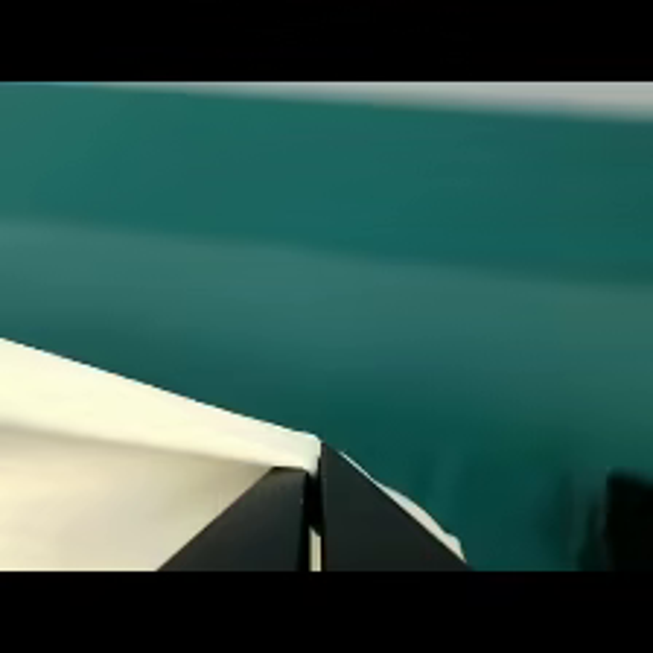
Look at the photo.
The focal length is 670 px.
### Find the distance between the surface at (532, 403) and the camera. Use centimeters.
64.2

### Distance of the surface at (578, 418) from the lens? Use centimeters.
62.9

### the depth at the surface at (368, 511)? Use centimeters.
12.5

